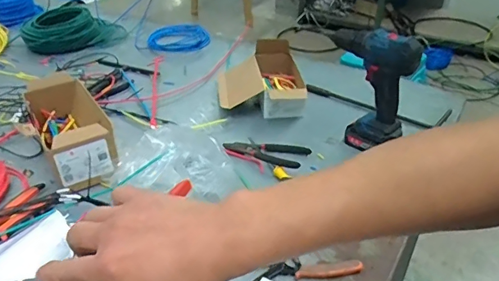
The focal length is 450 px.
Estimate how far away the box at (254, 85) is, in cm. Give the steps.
Endpoints: (217, 83), (305, 83)
True span ≈ 19.3 cm
Span in pixels = 305 - 217 = 88 px
Depth = focal length × true span / span in pixels = 450 × 19.3 / 88 = 98.7 cm
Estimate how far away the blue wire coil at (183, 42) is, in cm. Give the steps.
Endpoints: (147, 38), (210, 38)
True span ≈ 18.0 cm
Span in pixels = 210 - 147 = 63 px
Depth = focal length × true span / span in pixels = 450 × 18.0 / 63 = 128.6 cm
